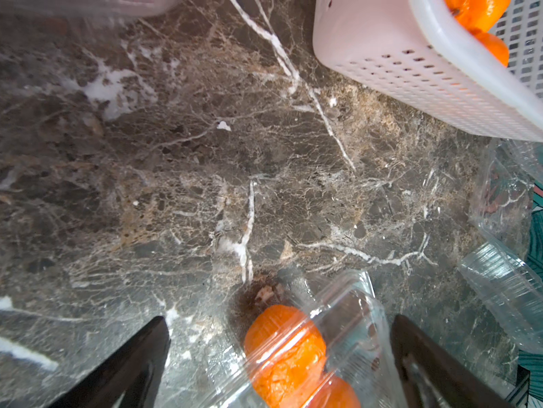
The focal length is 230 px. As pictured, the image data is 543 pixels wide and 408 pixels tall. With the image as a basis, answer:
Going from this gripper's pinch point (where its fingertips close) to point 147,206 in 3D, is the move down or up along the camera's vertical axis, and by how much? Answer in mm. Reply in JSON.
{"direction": "up", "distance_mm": 47}

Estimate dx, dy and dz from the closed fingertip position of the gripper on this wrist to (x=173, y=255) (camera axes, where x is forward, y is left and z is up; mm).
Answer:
(52, 65, 17)

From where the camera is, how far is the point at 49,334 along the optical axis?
12.4 centimetres

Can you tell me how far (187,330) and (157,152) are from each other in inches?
4.37

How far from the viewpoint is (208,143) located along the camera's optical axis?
151mm

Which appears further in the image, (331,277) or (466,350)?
(466,350)

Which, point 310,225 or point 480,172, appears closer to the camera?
point 310,225

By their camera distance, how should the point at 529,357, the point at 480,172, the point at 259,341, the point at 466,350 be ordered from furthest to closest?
the point at 529,357 > the point at 466,350 > the point at 480,172 > the point at 259,341

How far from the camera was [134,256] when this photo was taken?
0.139m

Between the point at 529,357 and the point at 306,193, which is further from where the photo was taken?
the point at 529,357

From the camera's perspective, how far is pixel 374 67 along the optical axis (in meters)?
0.154

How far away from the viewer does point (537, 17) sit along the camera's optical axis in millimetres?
259

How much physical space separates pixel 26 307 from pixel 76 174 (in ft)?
0.218

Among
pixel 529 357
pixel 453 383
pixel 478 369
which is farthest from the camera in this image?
pixel 529 357

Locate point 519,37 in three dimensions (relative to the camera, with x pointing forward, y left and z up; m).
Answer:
(0.270, -0.308, 0.193)

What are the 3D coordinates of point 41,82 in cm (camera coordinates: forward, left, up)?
(11.3, 11.2, 5.6)

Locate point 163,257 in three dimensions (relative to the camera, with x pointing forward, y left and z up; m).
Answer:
(0.146, 0.068, -0.031)

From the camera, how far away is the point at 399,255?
0.260 m

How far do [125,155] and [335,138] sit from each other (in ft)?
0.519

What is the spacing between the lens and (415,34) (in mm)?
104

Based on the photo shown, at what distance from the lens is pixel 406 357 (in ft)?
0.277

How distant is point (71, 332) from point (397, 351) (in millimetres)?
164

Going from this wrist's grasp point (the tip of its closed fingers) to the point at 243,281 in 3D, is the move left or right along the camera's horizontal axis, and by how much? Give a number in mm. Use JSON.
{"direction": "left", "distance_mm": 23}

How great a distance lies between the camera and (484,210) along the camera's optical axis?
35.4 cm

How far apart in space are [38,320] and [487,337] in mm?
598

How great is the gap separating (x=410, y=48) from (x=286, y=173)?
4.09 inches

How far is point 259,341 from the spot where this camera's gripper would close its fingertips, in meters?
0.076
